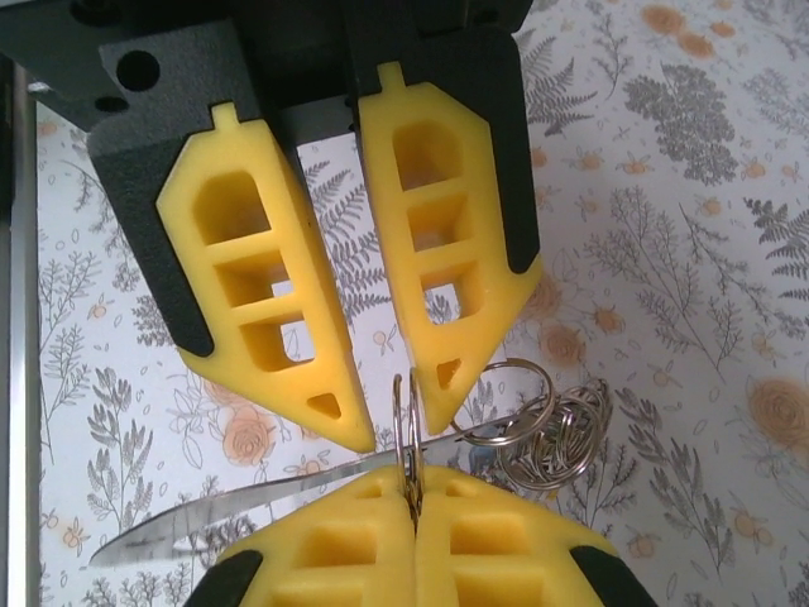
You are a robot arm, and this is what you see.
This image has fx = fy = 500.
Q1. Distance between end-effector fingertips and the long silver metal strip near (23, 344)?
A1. ~0.319 m

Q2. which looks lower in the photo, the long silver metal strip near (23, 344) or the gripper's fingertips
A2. the gripper's fingertips

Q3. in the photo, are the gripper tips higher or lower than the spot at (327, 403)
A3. lower

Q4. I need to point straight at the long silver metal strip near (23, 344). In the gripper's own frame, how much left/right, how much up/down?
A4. 0.238 m to the left, then 0.080 m down

